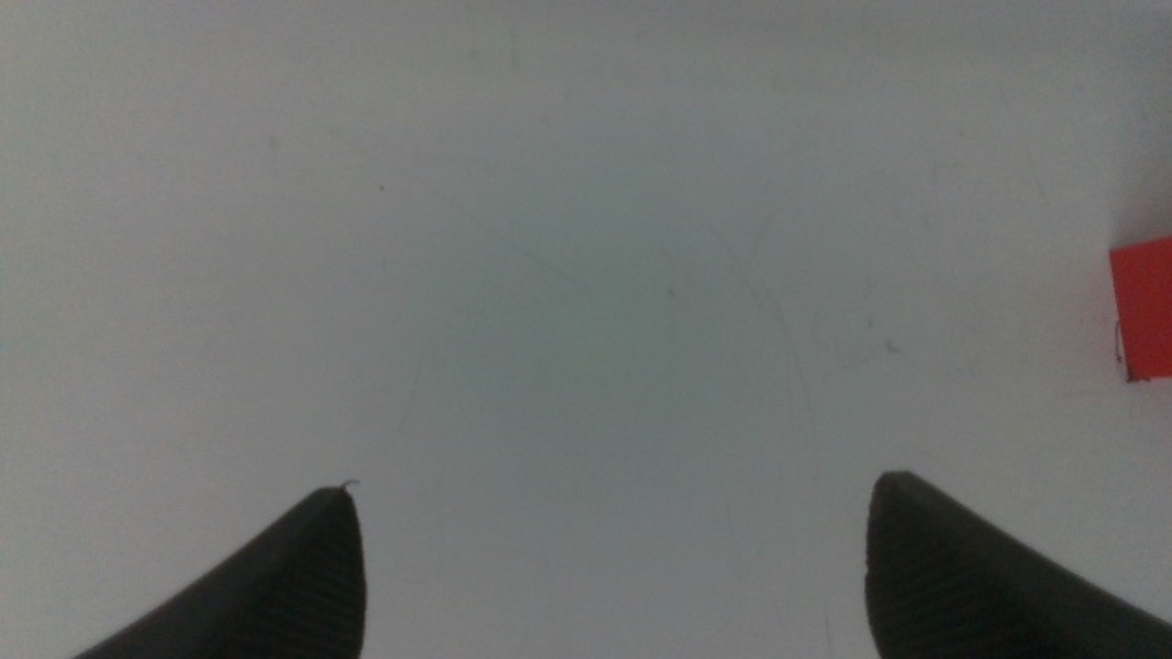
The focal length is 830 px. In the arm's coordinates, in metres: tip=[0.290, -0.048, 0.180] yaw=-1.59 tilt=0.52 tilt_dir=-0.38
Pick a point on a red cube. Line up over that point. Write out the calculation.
Red cube: at (1141, 262)
Where the gripper would land: (510, 469)
Gap right in the picture ≈ 0.242 m
Gap up in the picture ≈ 0.066 m
Picture right, in the arm's axes = (cos(yaw), sin(yaw)) = (cos(-1.59), sin(-1.59)) = (-0.019, -1.000)
Picture up, in the arm's axes = (-sin(yaw), cos(yaw)) = (1.000, -0.019)
Move = gap right × picture right + gap up × picture up = 0.242 × (-0.019, -1.000) + 0.066 × (1.000, -0.019) = (0.061, -0.243) m
Target = tip + move = (0.290, -0.048) + (0.061, -0.243) = (0.351, -0.291) m
Length of the move = √(0.061² + (-0.243)²) = 0.251 m
Lined up before moving (within 0.02 m)? 0.251 ≥ 0.02, so no
